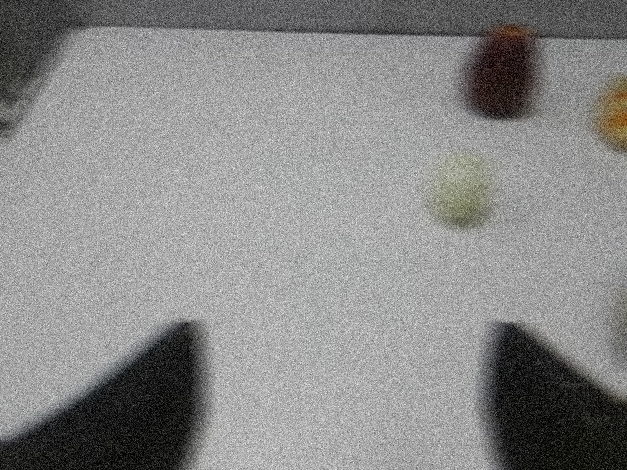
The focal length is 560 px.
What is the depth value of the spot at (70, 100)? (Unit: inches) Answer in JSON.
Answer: {"value_in": 24.1}
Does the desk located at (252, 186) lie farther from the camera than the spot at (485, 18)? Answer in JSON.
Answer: {"value": false}
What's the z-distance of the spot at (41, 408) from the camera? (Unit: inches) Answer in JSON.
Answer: {"value_in": 15.1}
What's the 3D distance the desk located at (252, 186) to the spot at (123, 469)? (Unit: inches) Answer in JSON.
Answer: {"value_in": 17.5}
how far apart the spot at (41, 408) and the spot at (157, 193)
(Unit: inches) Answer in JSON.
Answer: {"value_in": 8.1}
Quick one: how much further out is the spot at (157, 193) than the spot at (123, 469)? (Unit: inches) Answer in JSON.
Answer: {"value_in": 17.1}
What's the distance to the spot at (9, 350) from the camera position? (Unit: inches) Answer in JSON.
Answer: {"value_in": 16.3}
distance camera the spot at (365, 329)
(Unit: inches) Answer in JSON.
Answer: {"value_in": 16.4}
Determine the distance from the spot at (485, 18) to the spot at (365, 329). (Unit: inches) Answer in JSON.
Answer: {"value_in": 18.2}
